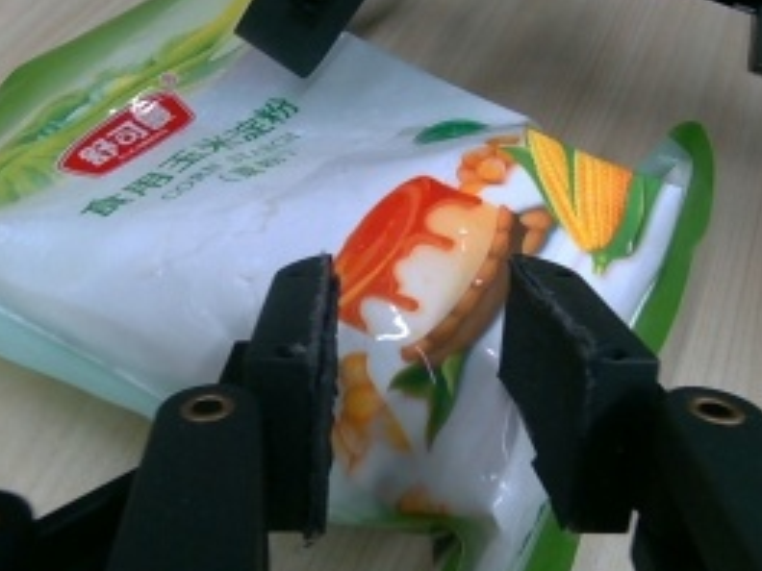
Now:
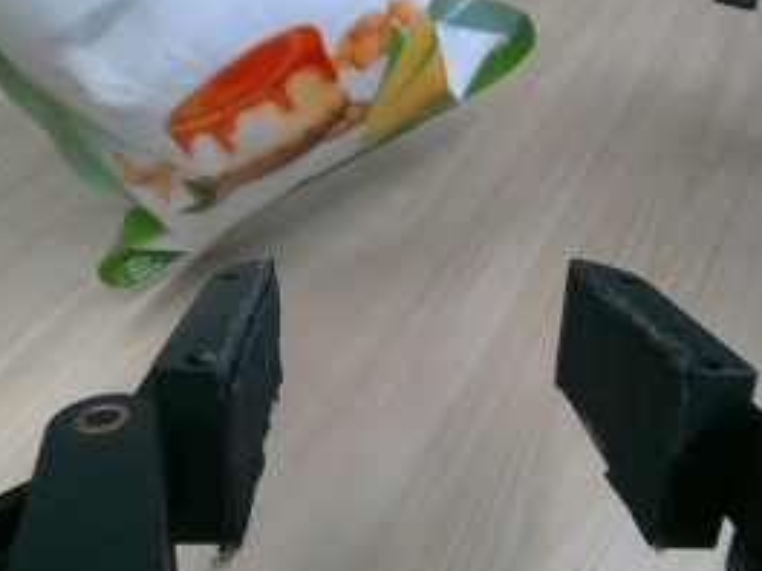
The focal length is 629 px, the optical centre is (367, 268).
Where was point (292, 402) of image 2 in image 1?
out of view
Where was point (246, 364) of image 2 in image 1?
on the gripper
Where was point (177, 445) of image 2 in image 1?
on the gripper
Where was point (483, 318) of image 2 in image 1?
out of view
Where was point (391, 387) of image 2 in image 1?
out of view
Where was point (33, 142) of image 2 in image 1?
out of view
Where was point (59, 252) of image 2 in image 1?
out of view
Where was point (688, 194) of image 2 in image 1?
hidden
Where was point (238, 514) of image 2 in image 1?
on the gripper
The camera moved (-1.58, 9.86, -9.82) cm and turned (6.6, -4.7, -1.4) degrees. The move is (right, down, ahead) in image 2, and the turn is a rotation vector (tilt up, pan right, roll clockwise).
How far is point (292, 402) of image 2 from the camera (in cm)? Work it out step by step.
Match in image 1: out of view, so can't triangulate
Depth by eye ≈ 18.4 cm
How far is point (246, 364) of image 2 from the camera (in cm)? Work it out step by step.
Match in image 1: it moves with the camera, so can't triangulate
Depth by eye ≈ 7.9 cm
